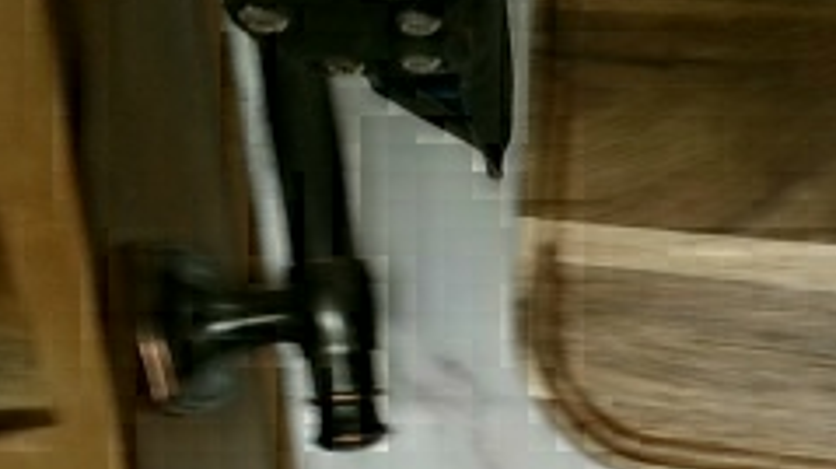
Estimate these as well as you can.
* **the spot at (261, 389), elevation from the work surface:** 2.3 cm
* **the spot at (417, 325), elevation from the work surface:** 0.0 cm
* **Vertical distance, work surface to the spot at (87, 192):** 11.8 cm
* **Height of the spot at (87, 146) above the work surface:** 11.4 cm
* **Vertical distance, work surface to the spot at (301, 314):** 8.3 cm
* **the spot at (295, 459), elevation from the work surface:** 0.0 cm
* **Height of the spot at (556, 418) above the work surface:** 1.6 cm
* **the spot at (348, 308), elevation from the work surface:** 8.3 cm
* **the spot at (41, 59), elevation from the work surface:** 12.7 cm
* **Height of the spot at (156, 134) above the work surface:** 6.9 cm
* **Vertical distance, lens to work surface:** 39.7 cm
